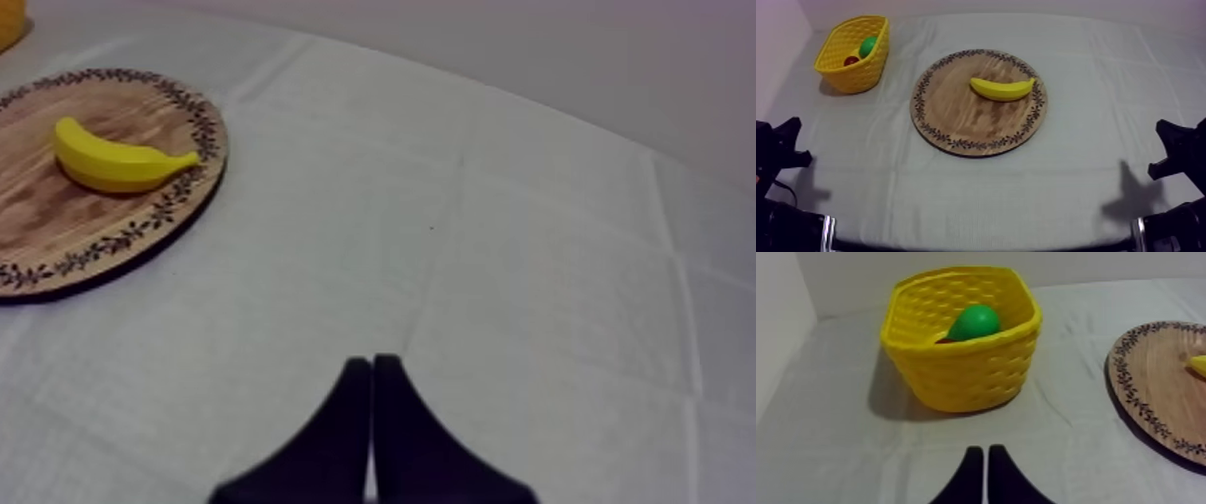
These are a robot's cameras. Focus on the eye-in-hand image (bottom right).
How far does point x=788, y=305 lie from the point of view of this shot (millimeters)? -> Estimated at 539 mm.
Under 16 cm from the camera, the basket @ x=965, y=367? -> Nope.
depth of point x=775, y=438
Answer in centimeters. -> About 38.2 cm from the camera.
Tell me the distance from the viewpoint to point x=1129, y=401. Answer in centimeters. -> Roughly 35.6 cm.
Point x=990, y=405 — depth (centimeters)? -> Around 37.8 cm.
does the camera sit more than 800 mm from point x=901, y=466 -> Nope.
